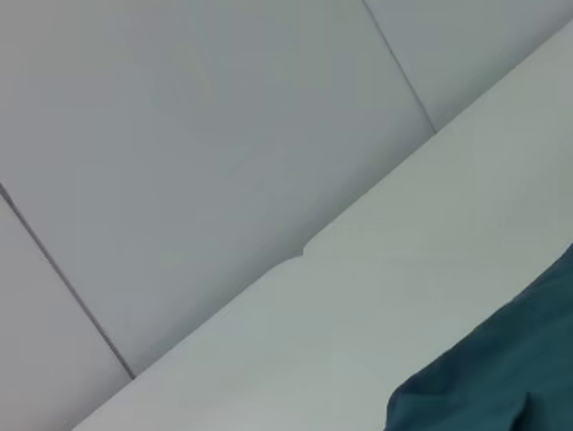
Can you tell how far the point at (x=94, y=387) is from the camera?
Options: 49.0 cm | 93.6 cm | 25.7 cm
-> 93.6 cm
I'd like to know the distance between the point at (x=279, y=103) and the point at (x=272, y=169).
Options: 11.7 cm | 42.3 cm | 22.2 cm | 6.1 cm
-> 6.1 cm
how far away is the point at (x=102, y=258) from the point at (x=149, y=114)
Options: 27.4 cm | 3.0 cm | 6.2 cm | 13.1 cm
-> 13.1 cm
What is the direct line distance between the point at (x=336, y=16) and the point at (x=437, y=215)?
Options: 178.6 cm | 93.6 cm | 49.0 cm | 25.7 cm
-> 25.7 cm
